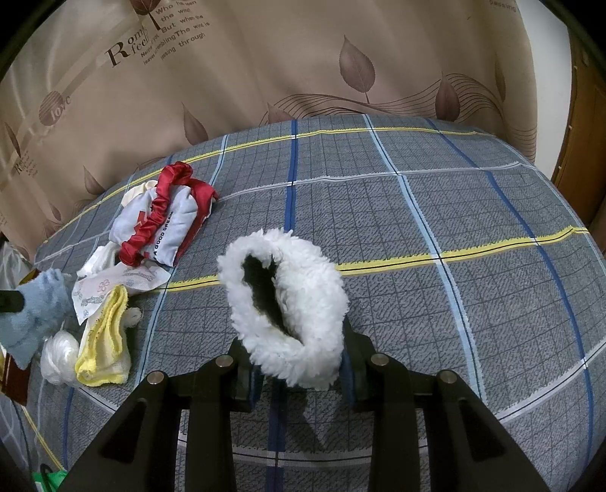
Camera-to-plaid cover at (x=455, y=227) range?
0.149 m

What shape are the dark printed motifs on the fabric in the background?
Leaf-shaped, with pointed tips

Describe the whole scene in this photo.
A black two-jawed gripper is at a fluffy white item above a grey plaid cover with blue, yellow and white stripes. A cluster of cloth items, including red, white, yellow and pale blue ones, lies on the left. Behind the cover hangs beige fabric printed with leaves and lettering.

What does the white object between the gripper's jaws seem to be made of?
It seems to be made of fluffy, fleece-like fabric.

